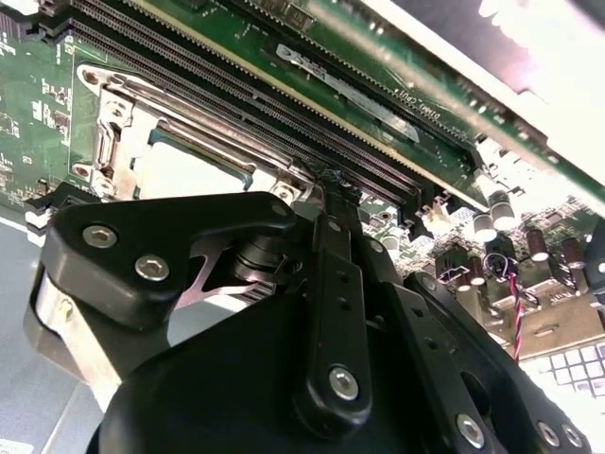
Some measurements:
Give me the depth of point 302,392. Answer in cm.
approximately 6.1 cm
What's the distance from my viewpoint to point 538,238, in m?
approximately 0.153 m
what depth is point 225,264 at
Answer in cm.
approximately 10.8 cm
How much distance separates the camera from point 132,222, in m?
approximately 0.082 m
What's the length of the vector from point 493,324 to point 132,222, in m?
approximately 0.164 m
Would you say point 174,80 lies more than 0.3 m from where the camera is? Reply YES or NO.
NO
